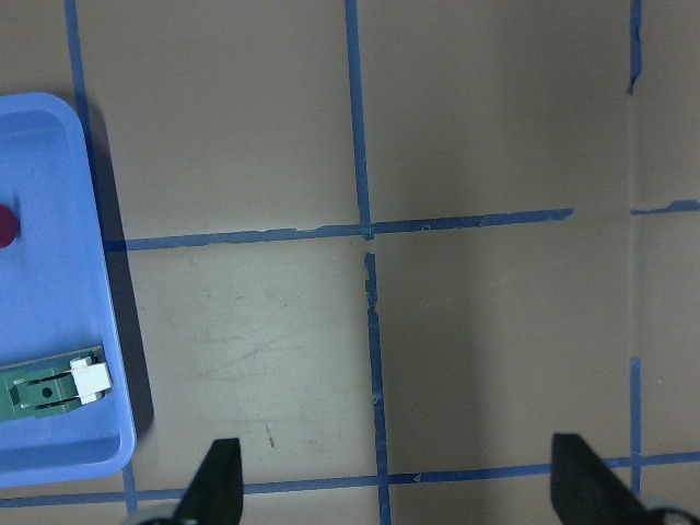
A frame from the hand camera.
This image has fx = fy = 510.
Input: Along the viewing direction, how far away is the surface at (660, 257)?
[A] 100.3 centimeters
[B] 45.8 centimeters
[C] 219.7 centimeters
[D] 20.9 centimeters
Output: B
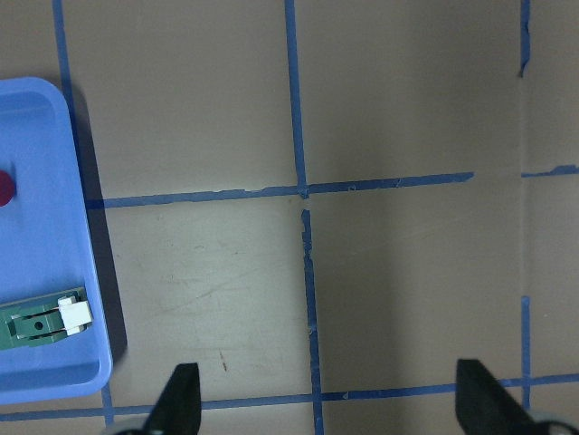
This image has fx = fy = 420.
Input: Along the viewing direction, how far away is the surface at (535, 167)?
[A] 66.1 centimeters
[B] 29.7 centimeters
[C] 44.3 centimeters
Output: C
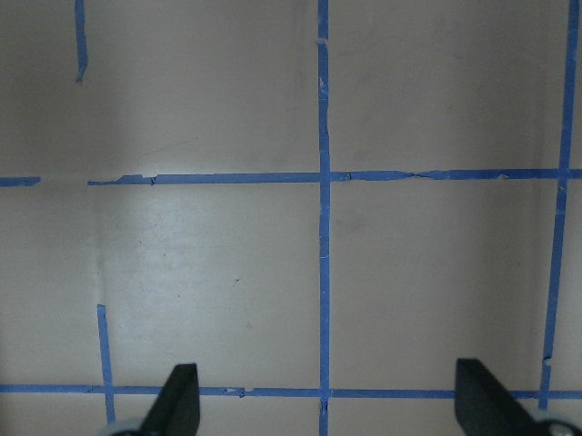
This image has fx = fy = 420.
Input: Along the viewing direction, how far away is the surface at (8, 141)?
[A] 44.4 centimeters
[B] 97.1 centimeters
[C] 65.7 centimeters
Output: A
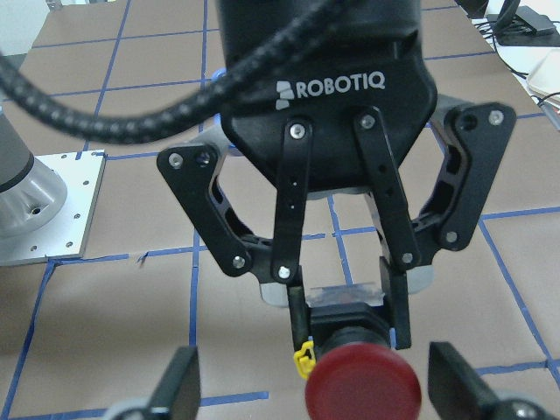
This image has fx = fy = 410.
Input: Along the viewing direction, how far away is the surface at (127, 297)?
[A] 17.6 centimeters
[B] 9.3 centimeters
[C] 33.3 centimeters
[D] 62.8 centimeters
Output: D
